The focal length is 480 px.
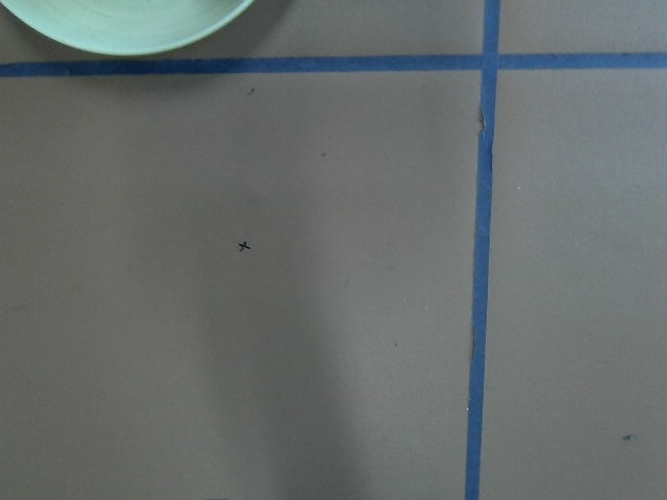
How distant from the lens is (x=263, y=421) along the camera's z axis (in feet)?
1.16

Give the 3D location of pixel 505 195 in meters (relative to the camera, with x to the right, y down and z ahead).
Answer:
(0.116, -0.036, 0.328)

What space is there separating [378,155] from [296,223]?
0.241 feet

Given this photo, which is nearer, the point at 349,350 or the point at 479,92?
the point at 479,92

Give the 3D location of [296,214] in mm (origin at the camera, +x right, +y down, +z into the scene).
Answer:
(-27, -24, 336)

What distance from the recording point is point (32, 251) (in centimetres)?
35.0

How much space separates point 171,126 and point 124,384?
192mm

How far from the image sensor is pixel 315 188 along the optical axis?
13.14 inches

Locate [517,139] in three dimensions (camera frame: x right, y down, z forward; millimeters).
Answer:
(122, -73, 323)

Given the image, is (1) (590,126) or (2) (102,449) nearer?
(1) (590,126)

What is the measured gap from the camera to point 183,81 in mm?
330

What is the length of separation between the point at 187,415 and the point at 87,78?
0.25 m

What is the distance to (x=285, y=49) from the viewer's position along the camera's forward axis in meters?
0.32

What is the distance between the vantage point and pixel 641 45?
0.31m

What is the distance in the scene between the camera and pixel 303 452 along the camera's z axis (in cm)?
35.5

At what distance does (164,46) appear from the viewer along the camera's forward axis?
0.30 meters

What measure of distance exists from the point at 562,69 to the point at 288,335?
0.26m

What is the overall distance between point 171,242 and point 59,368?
5.11 inches

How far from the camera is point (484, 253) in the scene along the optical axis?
333 millimetres

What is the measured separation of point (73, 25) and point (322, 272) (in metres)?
0.23

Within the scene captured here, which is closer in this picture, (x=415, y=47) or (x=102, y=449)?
(x=415, y=47)
